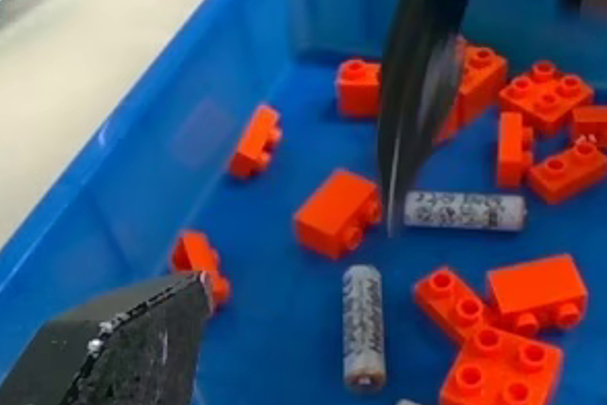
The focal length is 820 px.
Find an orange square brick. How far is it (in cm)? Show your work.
Position in the image: (335, 217)
Edge pixels: (311, 249), (367, 179)
Span in the image = sqrt((367 - 311)**2 + (249 - 179)**2) = 90 px
Actual span ~ 3.4 cm
Distance = focal length * actual span / span in the image = 820 * 3.4 / 90 = 31.0 cm
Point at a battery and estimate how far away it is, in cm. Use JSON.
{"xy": [362, 284], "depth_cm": 28.2}
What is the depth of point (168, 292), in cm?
8.8
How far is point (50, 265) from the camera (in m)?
0.251
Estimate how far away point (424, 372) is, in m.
0.272
